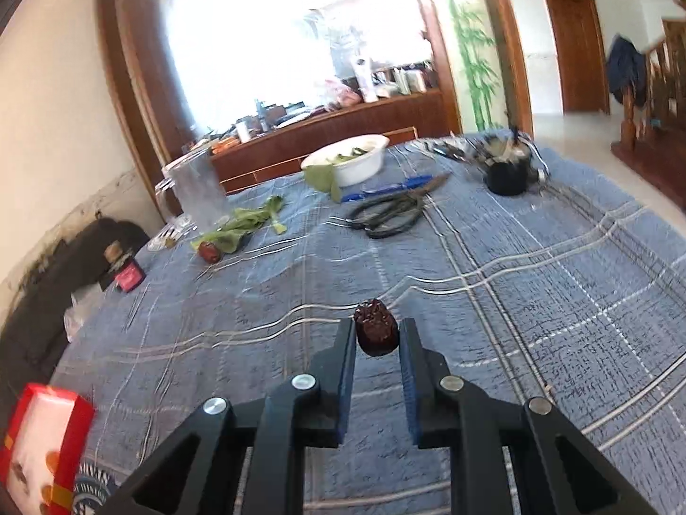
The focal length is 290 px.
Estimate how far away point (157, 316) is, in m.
0.30
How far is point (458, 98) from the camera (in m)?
0.83
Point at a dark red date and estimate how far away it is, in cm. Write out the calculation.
Pixel: (375, 327)
Opposite edges: (371, 299), (381, 356)
Span in the image = √((381 - 371)² + (356 - 299)²) = 58 px
True span ≈ 2.5 cm
Distance = focal length · true span / span in the image = 290 · 2.5 / 58 = 12.5 cm
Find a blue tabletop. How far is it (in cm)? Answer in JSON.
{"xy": [519, 322], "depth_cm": 18.0}
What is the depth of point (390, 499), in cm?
10.9
